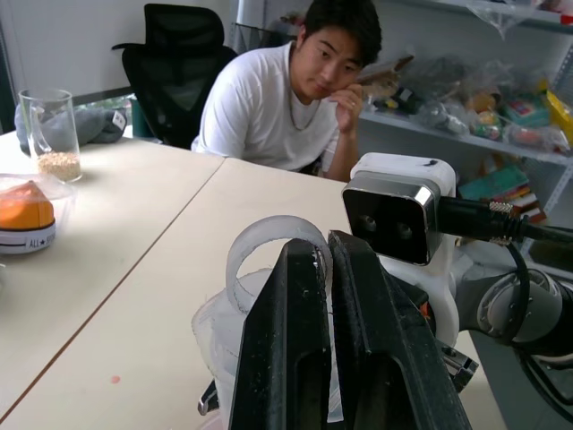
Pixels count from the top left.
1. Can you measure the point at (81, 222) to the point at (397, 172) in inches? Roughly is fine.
around 17 inches
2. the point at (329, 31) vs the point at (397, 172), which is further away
the point at (329, 31)
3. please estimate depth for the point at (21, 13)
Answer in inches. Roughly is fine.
around 34 inches
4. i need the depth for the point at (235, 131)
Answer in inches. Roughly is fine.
around 36 inches
